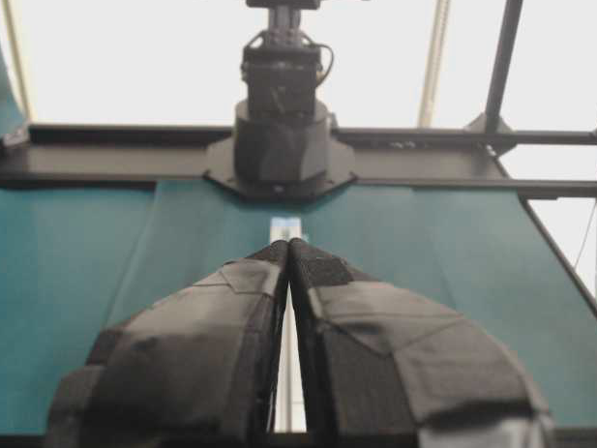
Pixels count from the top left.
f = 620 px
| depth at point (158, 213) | 26.7 in |
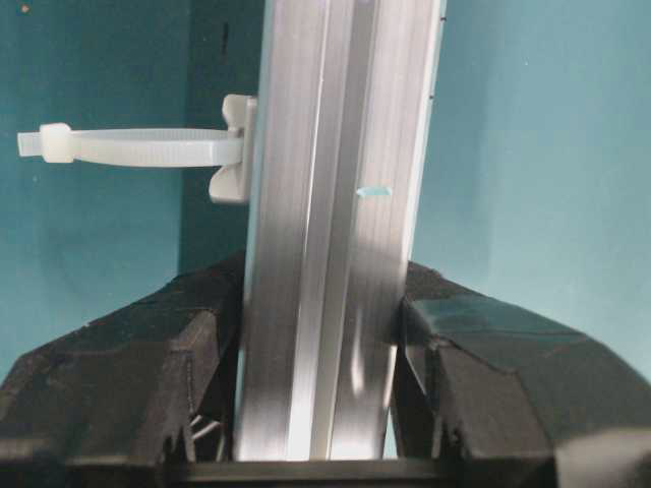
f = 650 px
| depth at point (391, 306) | 4.5 in |
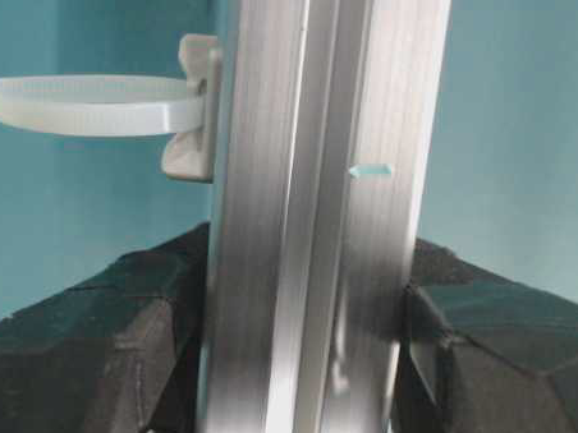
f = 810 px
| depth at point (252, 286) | 4.5 in |
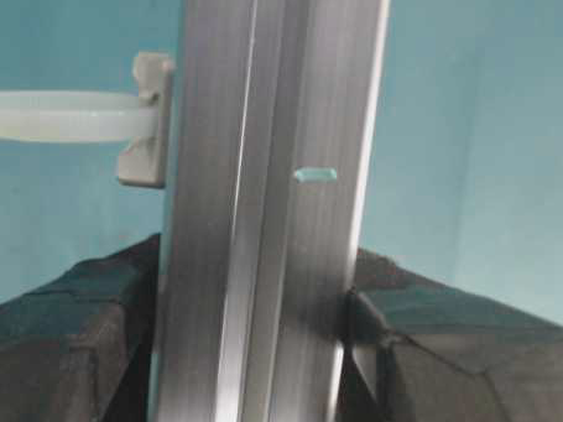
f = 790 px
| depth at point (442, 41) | 18.1 in |
